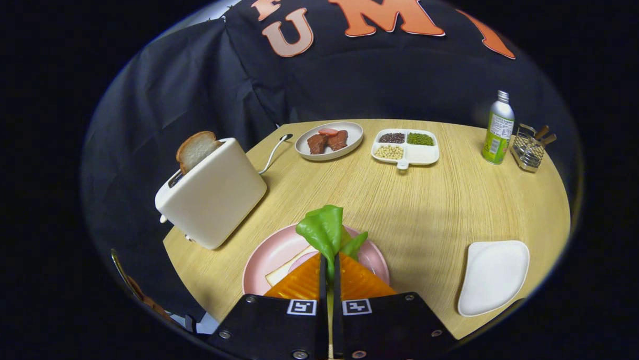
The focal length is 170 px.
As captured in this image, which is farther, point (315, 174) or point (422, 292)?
point (315, 174)

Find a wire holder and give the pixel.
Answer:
[528,148]

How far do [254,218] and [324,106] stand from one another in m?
0.720

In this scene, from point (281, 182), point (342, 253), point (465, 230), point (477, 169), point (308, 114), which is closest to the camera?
point (342, 253)

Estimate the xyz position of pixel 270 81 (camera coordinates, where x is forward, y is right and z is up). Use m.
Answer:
(0.836, -0.303, 0.663)

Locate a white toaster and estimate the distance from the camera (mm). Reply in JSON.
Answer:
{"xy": [213, 193], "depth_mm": 274}

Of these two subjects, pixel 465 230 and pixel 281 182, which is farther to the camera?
pixel 281 182

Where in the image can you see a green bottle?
[498, 129]

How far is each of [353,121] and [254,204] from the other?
1.577 feet

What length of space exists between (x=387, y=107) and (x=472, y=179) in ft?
1.647

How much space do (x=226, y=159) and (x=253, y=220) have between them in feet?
0.511

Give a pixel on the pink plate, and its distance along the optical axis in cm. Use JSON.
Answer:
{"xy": [263, 261], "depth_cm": 23.4}

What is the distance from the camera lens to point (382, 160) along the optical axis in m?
0.357

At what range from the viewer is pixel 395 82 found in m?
0.505

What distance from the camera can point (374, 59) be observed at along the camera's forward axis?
465 mm

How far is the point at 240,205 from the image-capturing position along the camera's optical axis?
1.078 feet

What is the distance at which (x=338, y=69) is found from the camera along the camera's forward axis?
0.587m

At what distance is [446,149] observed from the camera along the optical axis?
33.3 cm

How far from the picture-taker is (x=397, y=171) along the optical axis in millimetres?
333

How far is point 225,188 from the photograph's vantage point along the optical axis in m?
0.296

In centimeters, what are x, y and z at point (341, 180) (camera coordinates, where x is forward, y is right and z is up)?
(36.1, 4.6, -0.2)

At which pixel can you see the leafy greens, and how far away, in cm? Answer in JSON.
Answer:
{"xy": [324, 229], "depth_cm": 14.2}

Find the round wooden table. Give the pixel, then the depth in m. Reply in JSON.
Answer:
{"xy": [436, 209], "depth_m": 0.234}
